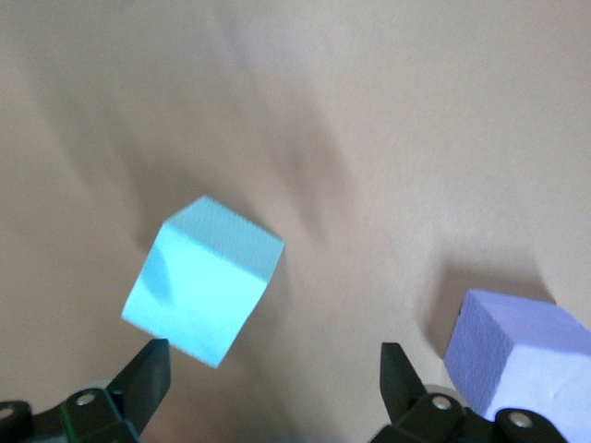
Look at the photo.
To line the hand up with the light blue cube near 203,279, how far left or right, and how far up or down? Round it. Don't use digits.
Left: four centimetres, then up: four centimetres
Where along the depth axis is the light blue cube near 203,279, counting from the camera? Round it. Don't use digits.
Seventeen centimetres
